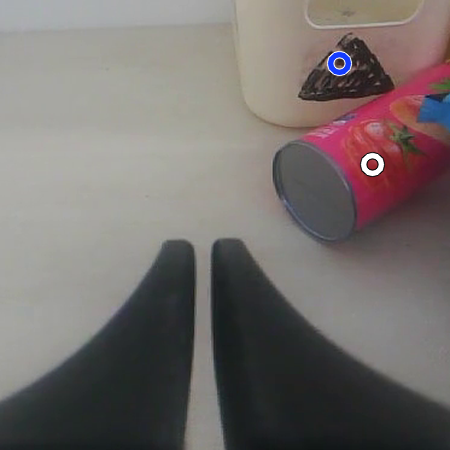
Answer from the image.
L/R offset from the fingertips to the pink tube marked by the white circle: 9.6 cm to the right.
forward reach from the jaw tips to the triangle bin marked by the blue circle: 33.8 cm.
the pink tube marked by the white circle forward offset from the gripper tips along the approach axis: 22.1 cm.
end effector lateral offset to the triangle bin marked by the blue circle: 9.9 cm to the right.
